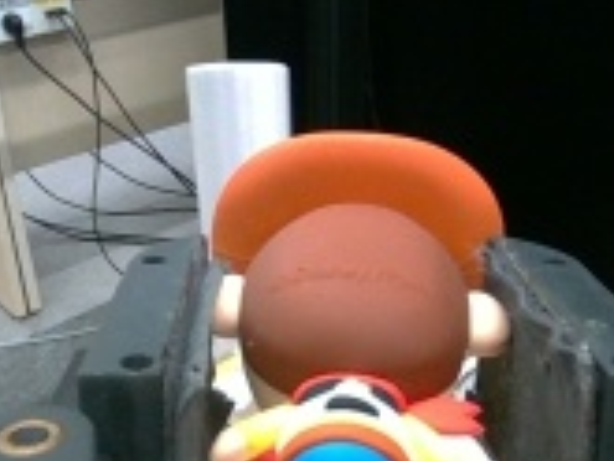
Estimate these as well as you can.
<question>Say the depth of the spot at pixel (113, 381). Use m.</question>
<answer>0.074 m</answer>
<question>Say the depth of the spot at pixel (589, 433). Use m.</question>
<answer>0.078 m</answer>
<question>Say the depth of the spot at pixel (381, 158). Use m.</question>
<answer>0.119 m</answer>
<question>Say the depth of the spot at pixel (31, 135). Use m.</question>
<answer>1.606 m</answer>
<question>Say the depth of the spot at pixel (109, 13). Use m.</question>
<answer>1.638 m</answer>
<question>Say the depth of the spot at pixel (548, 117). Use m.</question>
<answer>1.161 m</answer>
